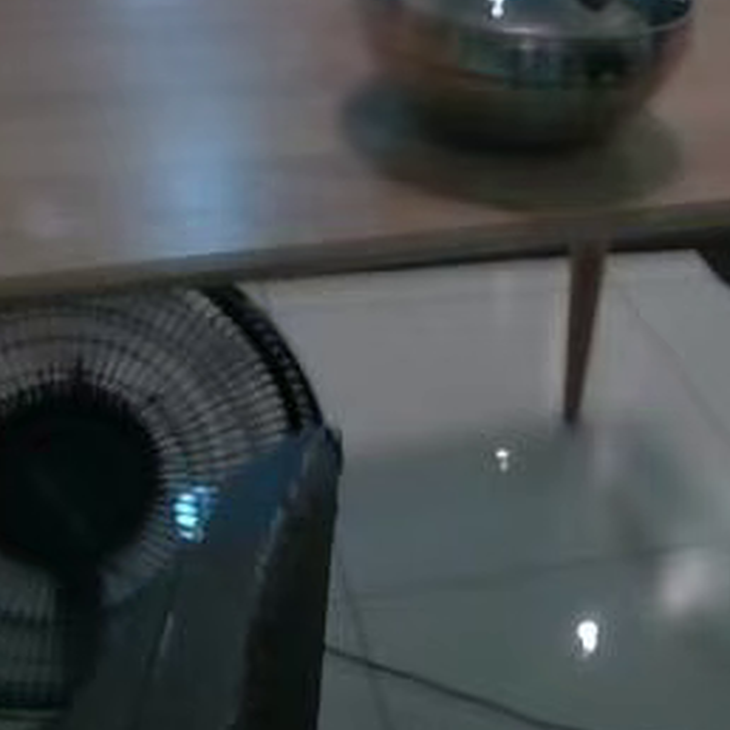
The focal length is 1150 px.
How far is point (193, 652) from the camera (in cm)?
7.4
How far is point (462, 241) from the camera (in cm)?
47.1
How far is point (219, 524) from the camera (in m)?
0.093
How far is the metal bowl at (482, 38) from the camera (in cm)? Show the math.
Real size ~ 14.4 cm
Edges: (369, 38), (686, 38)
Size in the image = 686 - 369 = 317 px
Distance = focal length * real size / size in the image = 1150 * 14.4 / 317 = 52.2 cm
